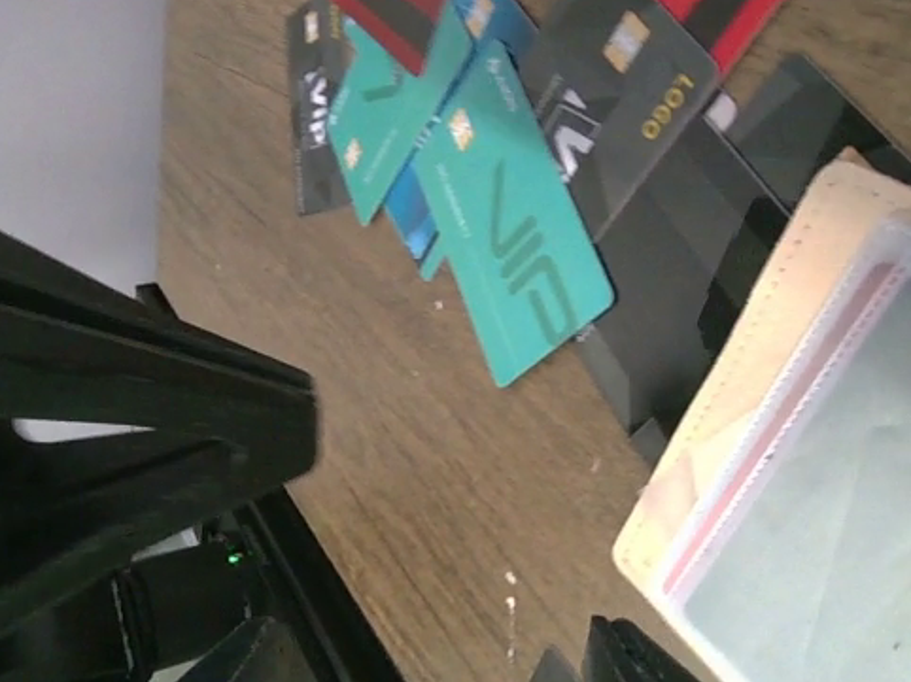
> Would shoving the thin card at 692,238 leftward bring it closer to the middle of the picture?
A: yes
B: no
A
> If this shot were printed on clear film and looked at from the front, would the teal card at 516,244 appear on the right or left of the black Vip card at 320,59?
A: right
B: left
A
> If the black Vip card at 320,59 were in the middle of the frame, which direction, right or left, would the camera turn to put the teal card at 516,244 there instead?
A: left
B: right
B
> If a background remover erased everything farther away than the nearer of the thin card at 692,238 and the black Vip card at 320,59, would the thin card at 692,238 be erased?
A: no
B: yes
A
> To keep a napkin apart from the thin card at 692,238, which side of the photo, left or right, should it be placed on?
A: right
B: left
B
